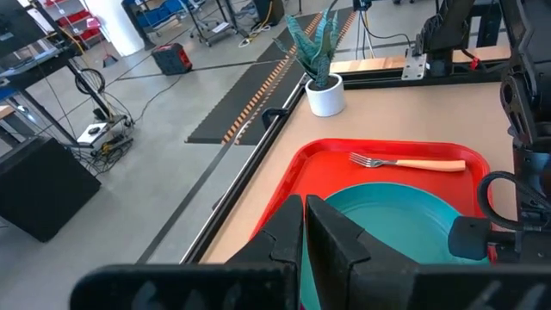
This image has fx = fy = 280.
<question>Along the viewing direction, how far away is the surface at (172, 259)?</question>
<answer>That's 1.74 meters.</answer>
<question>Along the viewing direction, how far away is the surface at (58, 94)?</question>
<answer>That's 3.68 meters.</answer>
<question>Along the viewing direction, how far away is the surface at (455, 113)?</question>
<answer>That's 0.60 meters.</answer>
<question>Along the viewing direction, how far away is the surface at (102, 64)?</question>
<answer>That's 5.55 meters.</answer>
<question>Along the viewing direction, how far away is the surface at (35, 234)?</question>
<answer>That's 2.22 meters.</answer>
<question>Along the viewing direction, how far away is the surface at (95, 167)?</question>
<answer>That's 3.03 meters.</answer>
